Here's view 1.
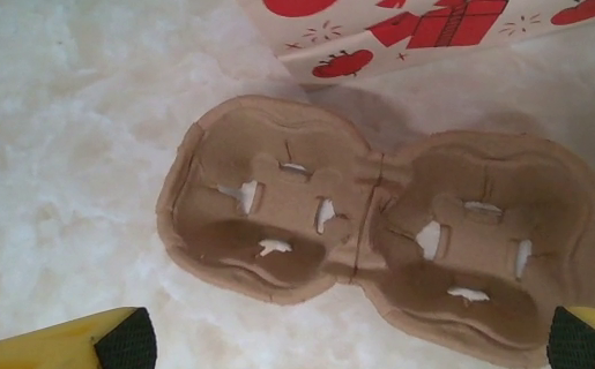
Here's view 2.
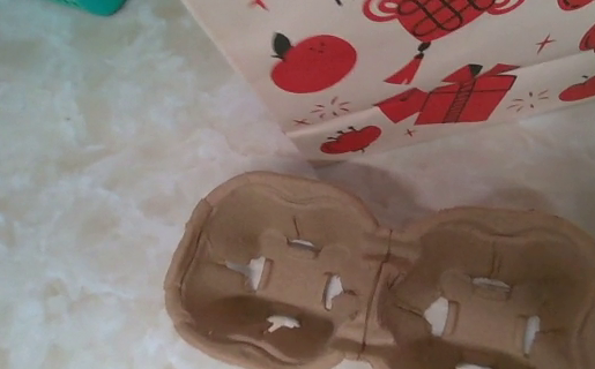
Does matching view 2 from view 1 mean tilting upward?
Yes
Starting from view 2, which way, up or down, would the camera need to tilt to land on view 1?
Down
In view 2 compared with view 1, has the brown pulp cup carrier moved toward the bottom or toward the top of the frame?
Toward the bottom
